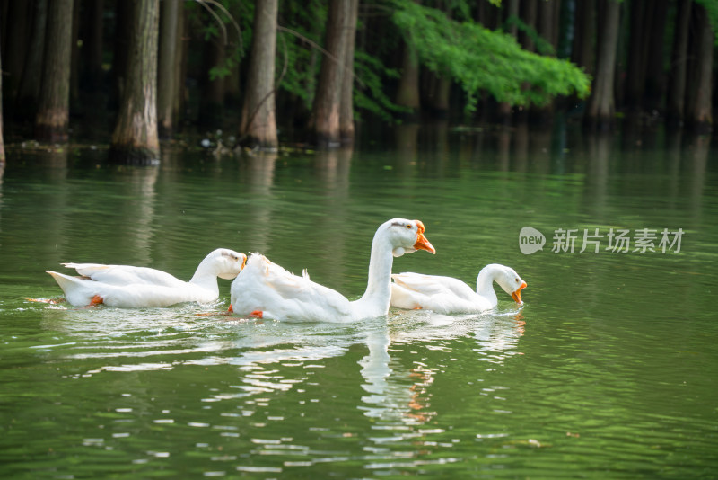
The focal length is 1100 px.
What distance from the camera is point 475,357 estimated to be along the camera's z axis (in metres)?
7.88

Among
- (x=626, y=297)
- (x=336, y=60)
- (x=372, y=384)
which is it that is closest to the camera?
(x=372, y=384)

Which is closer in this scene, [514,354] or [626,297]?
[514,354]

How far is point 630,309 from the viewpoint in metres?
9.84

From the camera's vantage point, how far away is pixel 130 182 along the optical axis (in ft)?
61.3

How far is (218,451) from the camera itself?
220 inches

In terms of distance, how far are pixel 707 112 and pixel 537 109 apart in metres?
7.59

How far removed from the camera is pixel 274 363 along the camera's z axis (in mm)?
7359

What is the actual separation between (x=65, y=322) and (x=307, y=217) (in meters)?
7.17

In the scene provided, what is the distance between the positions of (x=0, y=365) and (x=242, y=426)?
199 cm

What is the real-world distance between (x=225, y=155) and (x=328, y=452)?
20.3 metres

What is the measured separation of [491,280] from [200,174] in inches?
462

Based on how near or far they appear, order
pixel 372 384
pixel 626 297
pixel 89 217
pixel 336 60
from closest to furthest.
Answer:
pixel 372 384
pixel 626 297
pixel 89 217
pixel 336 60

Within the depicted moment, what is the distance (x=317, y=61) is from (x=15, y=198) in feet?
59.0

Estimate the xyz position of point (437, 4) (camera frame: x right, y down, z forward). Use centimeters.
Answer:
(294, -883, 4134)

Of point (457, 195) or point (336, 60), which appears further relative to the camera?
point (336, 60)

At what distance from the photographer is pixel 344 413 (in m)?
6.29

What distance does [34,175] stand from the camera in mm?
18984

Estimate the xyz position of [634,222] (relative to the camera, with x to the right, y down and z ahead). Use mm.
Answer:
(4002, -255, 16047)

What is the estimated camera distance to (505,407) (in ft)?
21.5

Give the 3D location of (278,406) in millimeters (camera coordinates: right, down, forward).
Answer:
(-462, 958, 6348)

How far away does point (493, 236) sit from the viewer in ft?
46.6
